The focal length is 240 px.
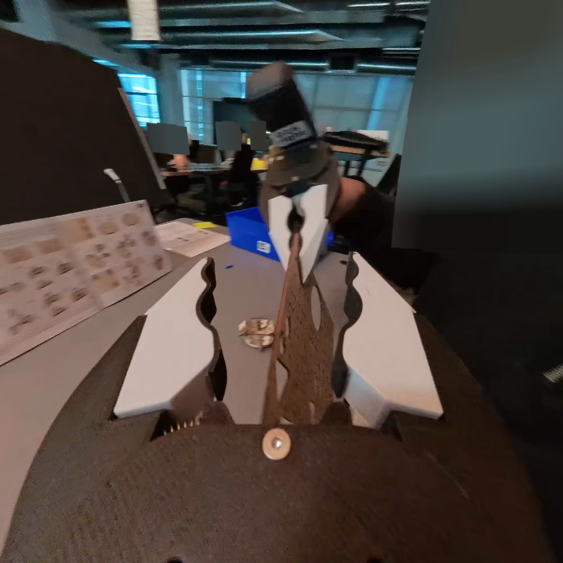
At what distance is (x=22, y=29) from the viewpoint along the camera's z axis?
4.30 meters

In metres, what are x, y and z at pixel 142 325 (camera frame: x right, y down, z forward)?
(-0.050, 0.016, 0.084)

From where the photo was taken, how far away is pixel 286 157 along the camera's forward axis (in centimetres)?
27.1

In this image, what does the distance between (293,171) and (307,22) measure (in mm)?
5824

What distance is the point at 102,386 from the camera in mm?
65

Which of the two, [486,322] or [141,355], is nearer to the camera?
[141,355]

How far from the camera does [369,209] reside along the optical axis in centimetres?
32.5

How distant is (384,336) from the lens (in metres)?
0.08

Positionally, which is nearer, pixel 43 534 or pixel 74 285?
pixel 43 534

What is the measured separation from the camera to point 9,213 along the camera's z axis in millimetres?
350

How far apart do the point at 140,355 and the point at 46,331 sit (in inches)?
16.93

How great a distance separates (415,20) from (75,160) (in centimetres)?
558.2

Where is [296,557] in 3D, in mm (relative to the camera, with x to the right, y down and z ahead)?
(2, 43, 37)

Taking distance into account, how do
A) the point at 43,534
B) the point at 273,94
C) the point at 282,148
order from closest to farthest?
1. the point at 43,534
2. the point at 273,94
3. the point at 282,148

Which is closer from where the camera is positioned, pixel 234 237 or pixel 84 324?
pixel 84 324

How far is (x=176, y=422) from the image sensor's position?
63 mm

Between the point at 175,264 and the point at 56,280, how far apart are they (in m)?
0.27

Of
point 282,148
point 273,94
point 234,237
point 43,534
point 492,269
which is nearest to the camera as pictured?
point 43,534

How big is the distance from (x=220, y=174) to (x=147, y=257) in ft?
8.68

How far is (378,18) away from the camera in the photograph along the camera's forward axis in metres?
3.50

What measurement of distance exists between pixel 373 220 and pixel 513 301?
183 mm

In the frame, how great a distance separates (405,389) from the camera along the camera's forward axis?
0.07 m

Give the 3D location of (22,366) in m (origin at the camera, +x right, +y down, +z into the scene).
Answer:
(-0.349, 0.114, 0.320)
